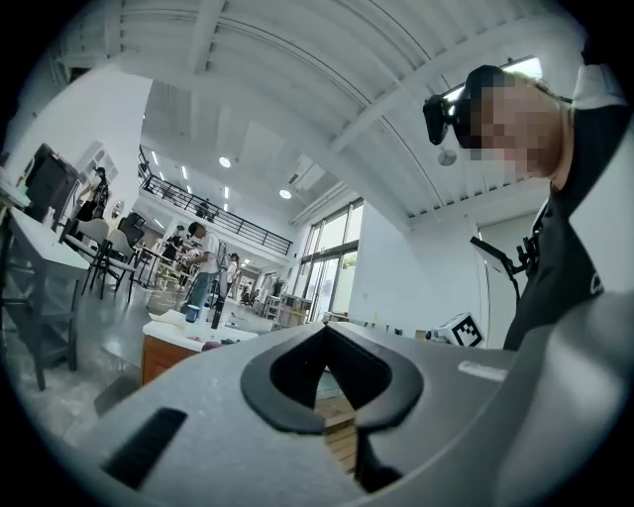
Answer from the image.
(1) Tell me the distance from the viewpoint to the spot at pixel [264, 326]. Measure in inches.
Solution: around 129.6 in
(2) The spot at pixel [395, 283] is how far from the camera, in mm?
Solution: around 2429 mm
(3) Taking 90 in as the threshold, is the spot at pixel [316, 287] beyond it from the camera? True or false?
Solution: true
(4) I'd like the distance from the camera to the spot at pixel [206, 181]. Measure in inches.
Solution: around 238.5 in
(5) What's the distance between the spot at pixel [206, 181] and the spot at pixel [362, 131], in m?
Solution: around 8.248 m
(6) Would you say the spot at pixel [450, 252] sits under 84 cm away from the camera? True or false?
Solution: false
